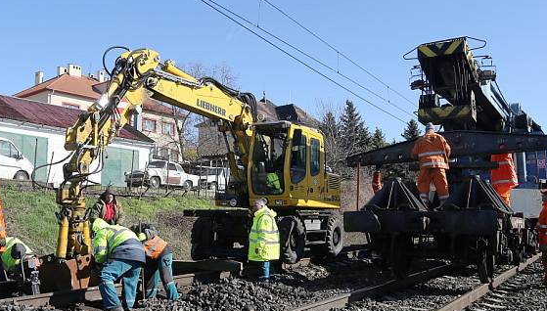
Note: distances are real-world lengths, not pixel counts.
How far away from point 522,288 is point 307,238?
177 inches

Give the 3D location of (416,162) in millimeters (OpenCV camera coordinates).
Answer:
(2861, 147, 10714)

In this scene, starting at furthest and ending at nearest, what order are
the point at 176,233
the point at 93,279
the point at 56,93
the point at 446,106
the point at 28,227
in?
the point at 56,93 → the point at 176,233 → the point at 28,227 → the point at 446,106 → the point at 93,279

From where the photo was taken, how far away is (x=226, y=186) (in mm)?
11632

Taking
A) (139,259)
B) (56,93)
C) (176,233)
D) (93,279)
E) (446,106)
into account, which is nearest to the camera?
(139,259)

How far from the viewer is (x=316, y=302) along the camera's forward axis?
6682 millimetres

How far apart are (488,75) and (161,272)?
23.6 ft

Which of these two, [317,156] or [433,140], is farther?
[317,156]

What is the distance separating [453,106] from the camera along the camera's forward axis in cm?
1034

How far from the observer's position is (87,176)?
7841mm

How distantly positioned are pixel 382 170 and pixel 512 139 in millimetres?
26621

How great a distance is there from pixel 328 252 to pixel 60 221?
5840 millimetres

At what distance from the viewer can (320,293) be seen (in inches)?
322

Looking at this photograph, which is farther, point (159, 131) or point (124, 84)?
point (159, 131)

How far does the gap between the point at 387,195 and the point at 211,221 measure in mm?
3972

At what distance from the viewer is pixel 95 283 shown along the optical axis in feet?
27.6

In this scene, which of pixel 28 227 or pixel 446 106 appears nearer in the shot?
pixel 446 106

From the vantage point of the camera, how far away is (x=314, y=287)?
881 centimetres

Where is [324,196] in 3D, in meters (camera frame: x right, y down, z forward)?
(1.15, 0.92, 12.16)

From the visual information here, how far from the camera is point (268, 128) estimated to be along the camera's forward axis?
11.3 metres

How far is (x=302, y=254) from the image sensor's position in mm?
10858

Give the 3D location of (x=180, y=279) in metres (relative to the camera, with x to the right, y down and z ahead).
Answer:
(-1.45, 1.95, 8.56)

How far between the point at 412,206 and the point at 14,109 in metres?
23.2
